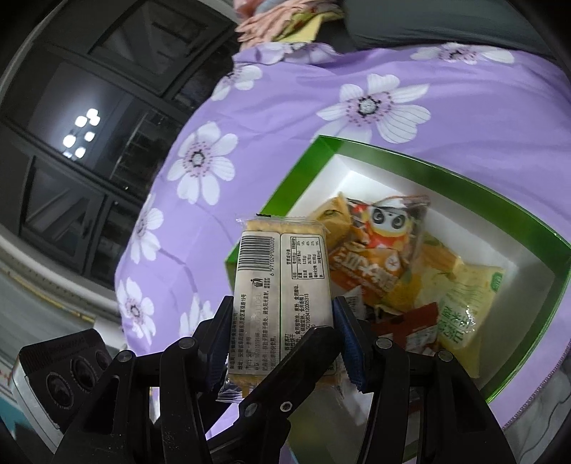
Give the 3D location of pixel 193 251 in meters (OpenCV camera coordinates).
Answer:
(-0.250, 0.022, 0.579)

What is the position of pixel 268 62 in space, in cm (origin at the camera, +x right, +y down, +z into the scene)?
(-4.3, -50.0, 45.5)

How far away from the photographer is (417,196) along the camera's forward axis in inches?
6.44

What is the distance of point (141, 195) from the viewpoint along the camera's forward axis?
1.11m

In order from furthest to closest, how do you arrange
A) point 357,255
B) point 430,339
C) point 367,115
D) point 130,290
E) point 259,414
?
point 130,290, point 367,115, point 357,255, point 430,339, point 259,414

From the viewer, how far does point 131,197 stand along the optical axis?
1.06 metres

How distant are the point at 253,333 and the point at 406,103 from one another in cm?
36.9

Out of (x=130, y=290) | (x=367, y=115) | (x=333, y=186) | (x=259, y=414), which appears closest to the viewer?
(x=259, y=414)

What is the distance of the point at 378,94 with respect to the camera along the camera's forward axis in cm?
30.2

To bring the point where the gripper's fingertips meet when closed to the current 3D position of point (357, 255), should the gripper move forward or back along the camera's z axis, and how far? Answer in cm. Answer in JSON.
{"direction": "forward", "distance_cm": 5.1}

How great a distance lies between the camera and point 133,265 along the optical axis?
63.5 centimetres

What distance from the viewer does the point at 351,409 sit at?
0.15 m

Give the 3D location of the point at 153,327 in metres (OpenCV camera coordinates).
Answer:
(-0.464, 0.298, 0.647)

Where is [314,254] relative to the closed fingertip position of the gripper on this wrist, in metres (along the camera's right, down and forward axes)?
(0.017, -0.030, 0.001)

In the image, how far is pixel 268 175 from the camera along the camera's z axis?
0.45m

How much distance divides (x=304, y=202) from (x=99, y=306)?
1627 millimetres

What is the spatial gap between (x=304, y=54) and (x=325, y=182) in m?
0.43

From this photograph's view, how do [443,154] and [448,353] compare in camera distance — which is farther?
[443,154]

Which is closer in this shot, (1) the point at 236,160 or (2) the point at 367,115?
(2) the point at 367,115

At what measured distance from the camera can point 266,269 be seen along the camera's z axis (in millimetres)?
124

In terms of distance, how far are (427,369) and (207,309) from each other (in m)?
0.43

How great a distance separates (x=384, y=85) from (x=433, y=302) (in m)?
0.40

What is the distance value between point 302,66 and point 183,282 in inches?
26.43

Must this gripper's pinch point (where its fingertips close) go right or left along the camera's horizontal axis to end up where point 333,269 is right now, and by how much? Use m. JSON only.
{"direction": "right", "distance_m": 0.043}

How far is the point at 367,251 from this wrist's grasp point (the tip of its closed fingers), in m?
0.09

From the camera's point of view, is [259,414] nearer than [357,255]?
Yes

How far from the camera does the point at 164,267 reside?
61.5cm
